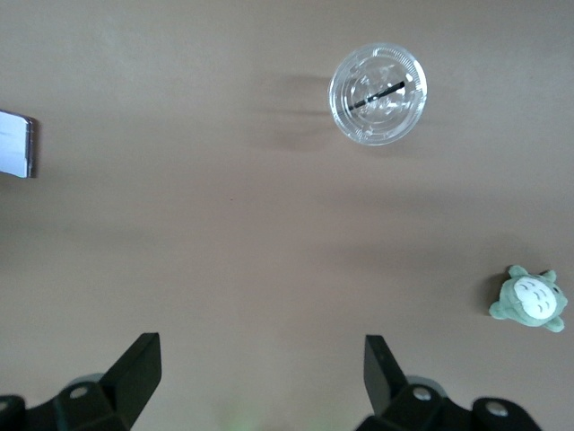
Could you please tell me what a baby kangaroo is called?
A joey
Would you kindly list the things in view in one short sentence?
There is a clear round container with a thin dark stick-like item, a small plush toy, a shiny flat object at the edge, and two black gripper jaws.
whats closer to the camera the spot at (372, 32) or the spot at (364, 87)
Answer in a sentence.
The closer one is the spot at (364, 87).
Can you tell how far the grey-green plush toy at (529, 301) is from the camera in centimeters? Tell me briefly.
Approximately 50.5 centimetres.
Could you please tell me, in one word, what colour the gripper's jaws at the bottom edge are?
Black
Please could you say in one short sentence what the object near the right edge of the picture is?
It is a small grey-green plush toy with a white belly.
